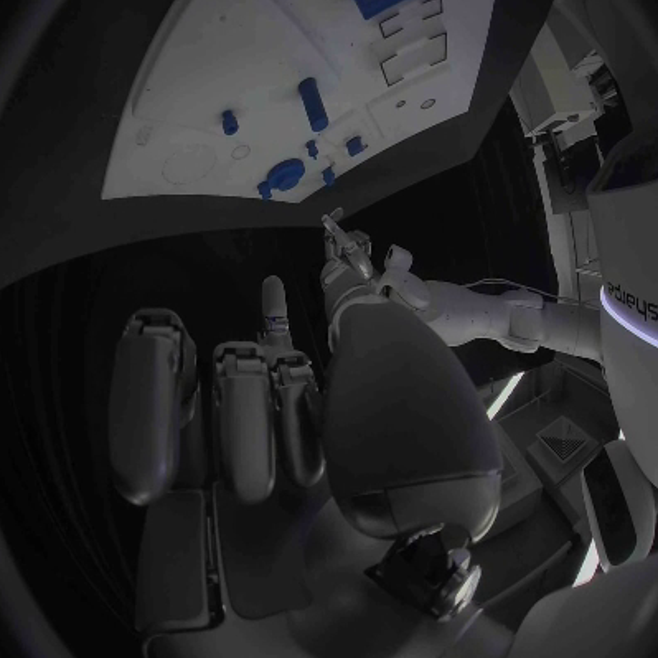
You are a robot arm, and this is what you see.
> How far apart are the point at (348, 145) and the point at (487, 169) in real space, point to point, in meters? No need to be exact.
Estimated: 1.28 meters.
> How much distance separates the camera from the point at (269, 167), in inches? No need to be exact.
11 inches, roughly.
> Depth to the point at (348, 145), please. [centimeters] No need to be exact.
Looks like 29 centimeters.
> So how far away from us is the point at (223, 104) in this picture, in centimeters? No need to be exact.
It's roughly 13 centimeters from the lens.
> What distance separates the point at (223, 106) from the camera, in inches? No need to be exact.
Around 5 inches.
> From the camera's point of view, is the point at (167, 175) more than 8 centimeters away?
yes
